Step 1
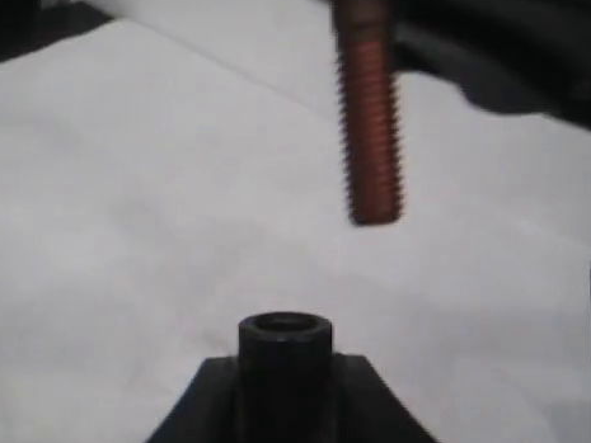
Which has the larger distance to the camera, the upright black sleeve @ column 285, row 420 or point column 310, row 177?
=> point column 310, row 177
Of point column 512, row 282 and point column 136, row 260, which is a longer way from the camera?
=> point column 512, row 282
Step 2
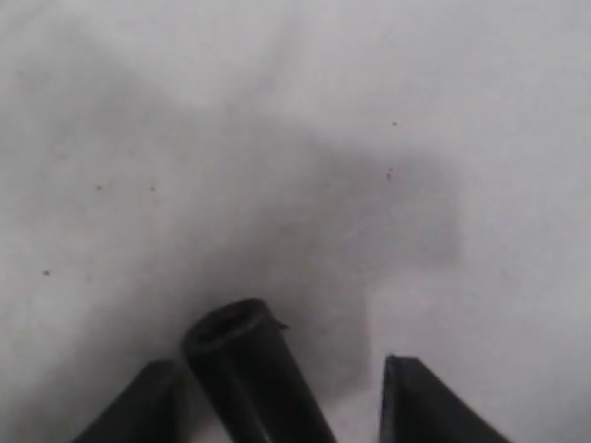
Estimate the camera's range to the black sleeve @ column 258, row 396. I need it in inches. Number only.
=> 4.5
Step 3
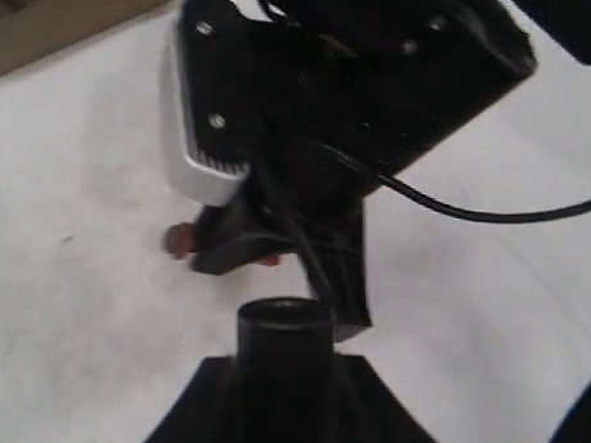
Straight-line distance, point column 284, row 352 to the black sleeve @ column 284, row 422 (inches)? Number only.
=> 0.5
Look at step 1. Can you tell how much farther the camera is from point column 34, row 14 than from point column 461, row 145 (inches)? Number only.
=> 4.4
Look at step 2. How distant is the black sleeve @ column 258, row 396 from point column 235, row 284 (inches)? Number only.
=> 0.9
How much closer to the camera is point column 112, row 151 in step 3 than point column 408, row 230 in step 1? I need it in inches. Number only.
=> 10.1
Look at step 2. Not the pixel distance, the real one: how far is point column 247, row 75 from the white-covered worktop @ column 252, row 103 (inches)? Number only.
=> 0.2
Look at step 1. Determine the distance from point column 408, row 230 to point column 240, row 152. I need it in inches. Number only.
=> 7.5
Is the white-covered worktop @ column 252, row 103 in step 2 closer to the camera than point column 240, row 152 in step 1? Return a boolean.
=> True
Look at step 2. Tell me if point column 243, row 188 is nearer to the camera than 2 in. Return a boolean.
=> False
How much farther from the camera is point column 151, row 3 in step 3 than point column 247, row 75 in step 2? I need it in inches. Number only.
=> 12.2
